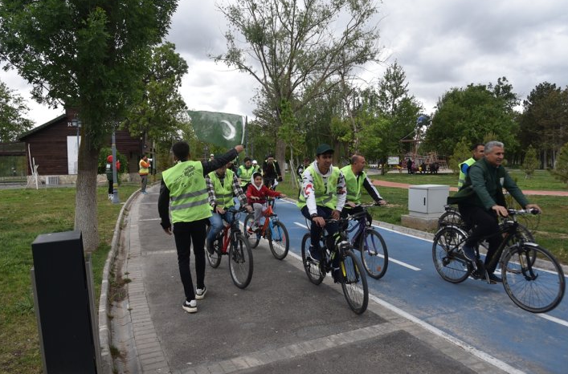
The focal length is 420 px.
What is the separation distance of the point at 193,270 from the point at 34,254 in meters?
3.88

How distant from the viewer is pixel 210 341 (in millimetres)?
4255

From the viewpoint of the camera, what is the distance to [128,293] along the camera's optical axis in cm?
593

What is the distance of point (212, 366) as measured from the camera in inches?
148

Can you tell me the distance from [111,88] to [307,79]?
914 inches

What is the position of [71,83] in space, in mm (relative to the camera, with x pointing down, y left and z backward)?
(-1821, 3712, -7298)

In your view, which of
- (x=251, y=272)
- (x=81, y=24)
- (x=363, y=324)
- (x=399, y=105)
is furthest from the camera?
(x=399, y=105)

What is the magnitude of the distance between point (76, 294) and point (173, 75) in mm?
37871

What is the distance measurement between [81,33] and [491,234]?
6.61 m

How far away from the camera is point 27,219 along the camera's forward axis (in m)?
12.3

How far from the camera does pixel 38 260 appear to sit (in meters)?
3.21

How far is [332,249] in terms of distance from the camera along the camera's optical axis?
5402 mm

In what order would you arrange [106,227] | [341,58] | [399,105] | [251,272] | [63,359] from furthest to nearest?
[399,105] > [341,58] > [106,227] > [251,272] > [63,359]

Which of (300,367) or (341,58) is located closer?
(300,367)

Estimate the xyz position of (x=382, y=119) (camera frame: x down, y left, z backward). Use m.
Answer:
(-4.14, -6.02, -25.62)

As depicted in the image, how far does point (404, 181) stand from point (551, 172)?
1637 cm

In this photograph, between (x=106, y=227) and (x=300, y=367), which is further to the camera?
(x=106, y=227)

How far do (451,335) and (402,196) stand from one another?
48.0ft

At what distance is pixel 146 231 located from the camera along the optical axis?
11.0 m

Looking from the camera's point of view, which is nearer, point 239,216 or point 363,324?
point 363,324

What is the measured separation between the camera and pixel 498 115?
55561 millimetres

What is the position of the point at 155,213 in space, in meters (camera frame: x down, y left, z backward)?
(0.93, 4.43, -14.41)

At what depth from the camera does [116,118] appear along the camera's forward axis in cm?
776
